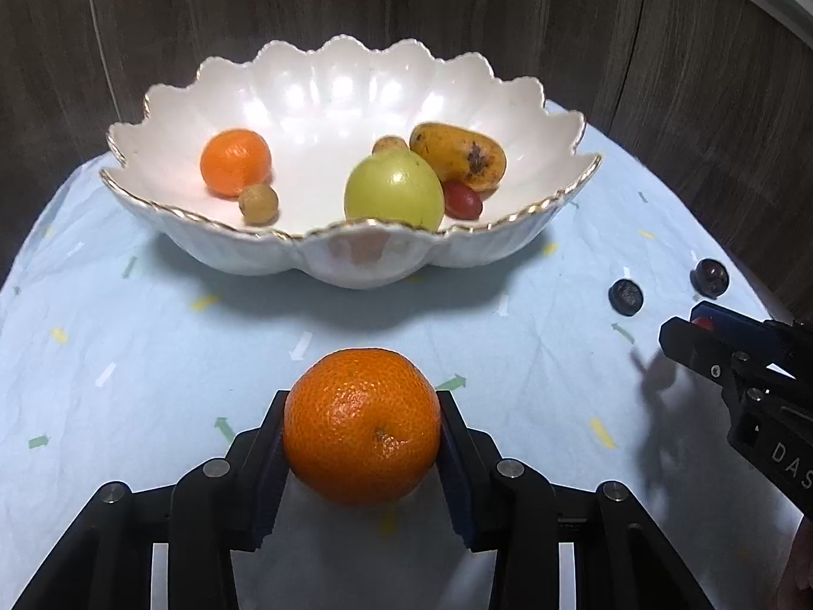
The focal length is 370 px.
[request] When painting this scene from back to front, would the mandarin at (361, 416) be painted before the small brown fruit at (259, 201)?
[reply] no
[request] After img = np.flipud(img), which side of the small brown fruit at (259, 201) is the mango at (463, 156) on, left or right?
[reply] right
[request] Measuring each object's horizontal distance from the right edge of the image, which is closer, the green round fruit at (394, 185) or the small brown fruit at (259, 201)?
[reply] the green round fruit
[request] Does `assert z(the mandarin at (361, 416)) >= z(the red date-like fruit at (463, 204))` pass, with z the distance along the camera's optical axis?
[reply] no
